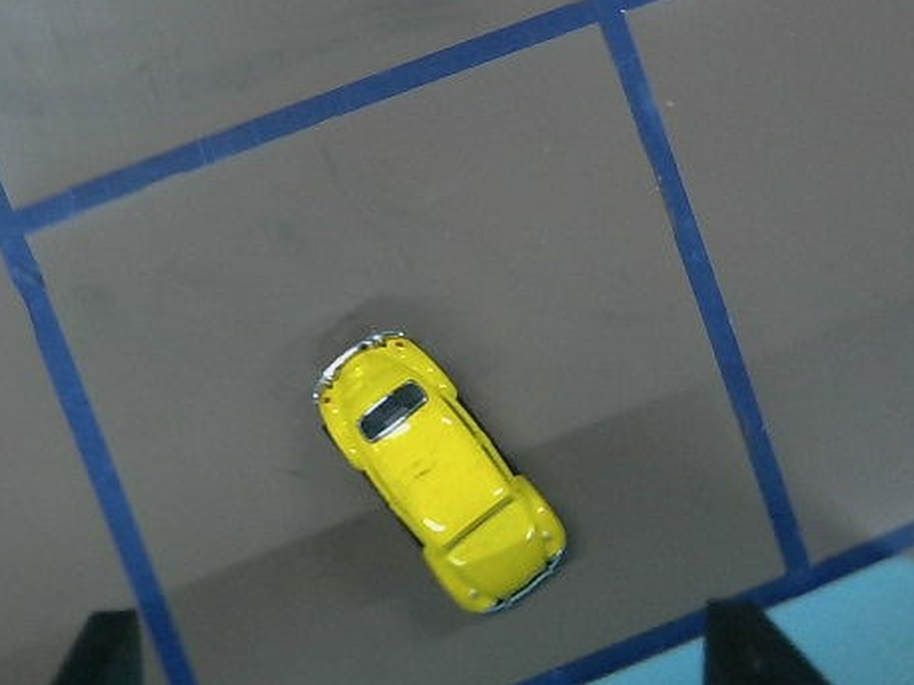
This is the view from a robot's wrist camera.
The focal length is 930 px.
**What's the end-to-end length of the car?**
Approximately 113 millimeters

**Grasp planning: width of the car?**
Approximately 43 millimeters

